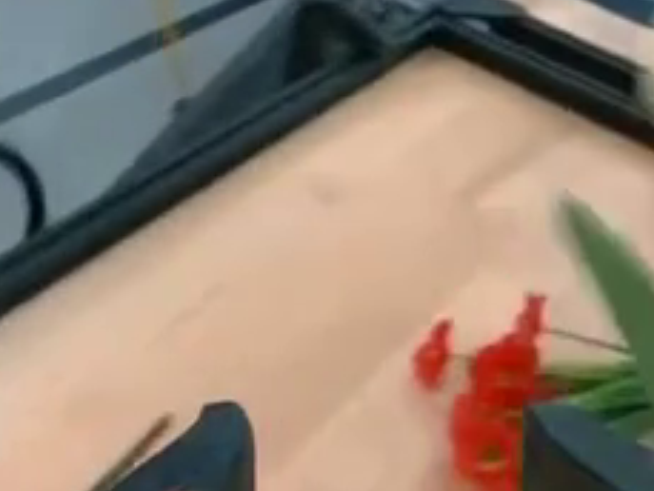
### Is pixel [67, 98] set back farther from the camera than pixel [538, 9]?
Yes.

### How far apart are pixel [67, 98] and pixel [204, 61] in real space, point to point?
0.37 metres.

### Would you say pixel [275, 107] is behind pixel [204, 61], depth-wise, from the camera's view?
No.

